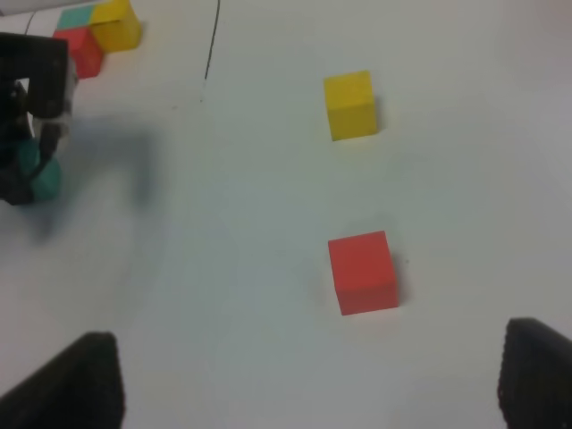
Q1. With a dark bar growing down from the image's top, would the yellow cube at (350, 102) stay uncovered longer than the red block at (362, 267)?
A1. no

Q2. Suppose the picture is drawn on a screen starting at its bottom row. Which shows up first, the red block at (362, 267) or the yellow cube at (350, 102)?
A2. the red block

